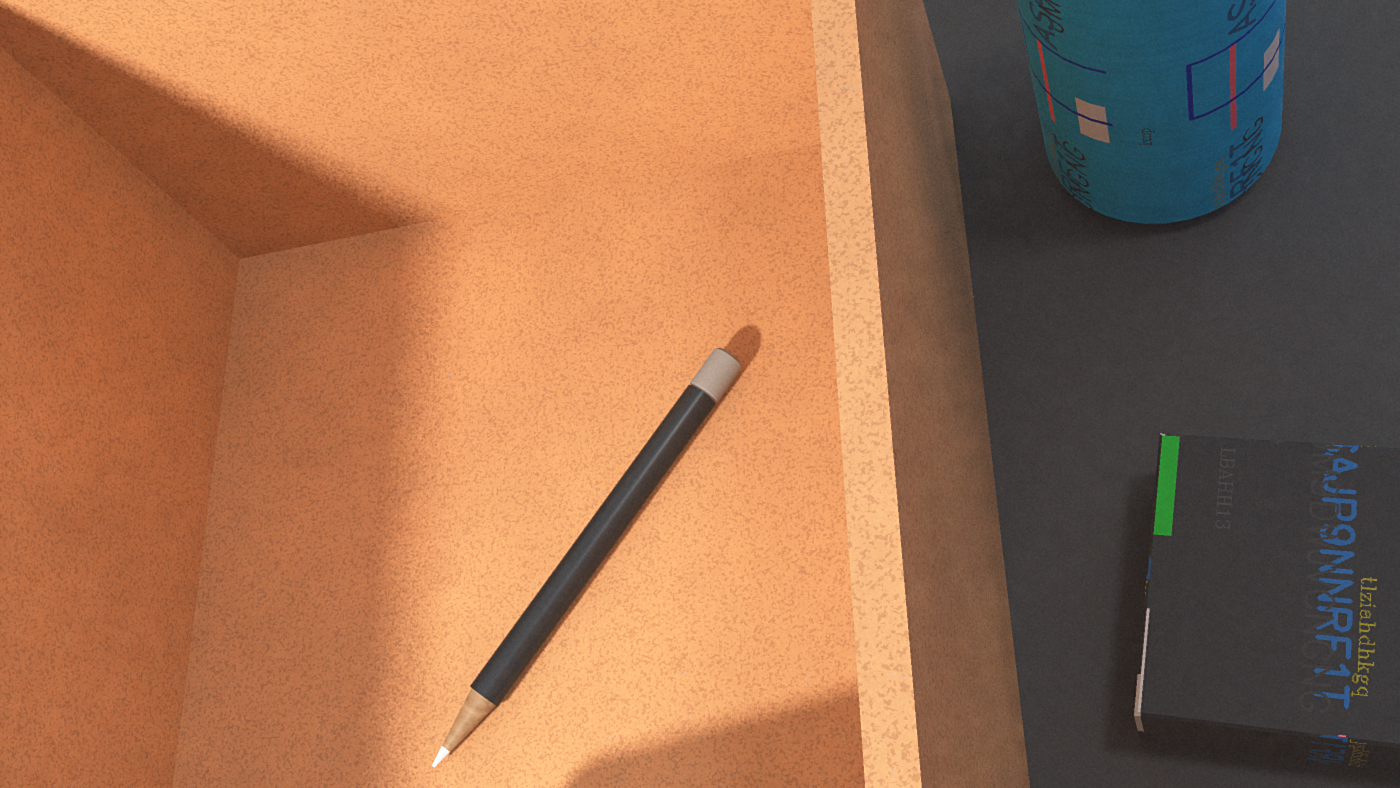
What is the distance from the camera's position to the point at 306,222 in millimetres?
526

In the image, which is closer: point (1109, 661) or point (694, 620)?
point (1109, 661)

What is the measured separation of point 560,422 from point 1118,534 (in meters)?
0.169

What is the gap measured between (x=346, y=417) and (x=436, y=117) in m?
0.102

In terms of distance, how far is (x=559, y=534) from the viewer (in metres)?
0.460

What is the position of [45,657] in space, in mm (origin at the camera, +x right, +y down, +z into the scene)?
(-177, 71, 420)

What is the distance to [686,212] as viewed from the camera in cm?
49.6

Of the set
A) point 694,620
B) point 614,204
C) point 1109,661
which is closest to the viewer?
point 1109,661

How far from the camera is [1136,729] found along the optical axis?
0.390 meters

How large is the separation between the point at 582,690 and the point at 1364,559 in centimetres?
20.8

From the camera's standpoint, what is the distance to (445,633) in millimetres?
458

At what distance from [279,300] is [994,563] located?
27.0 centimetres

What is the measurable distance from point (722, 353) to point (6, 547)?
0.203m

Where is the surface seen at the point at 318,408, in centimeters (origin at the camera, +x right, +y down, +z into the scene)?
(-12.5, 0.5, 50.7)

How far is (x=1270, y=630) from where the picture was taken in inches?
14.36

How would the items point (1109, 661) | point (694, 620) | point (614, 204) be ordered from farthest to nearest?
1. point (614, 204)
2. point (694, 620)
3. point (1109, 661)

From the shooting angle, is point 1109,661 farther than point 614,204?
No

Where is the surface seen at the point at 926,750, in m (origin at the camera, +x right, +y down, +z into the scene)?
(0.035, 0.055, 0.241)

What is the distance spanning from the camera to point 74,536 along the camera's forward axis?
1.440 ft

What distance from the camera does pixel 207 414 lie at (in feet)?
1.679

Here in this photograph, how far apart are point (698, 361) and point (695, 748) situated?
4.63 inches

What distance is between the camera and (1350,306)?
0.419 m
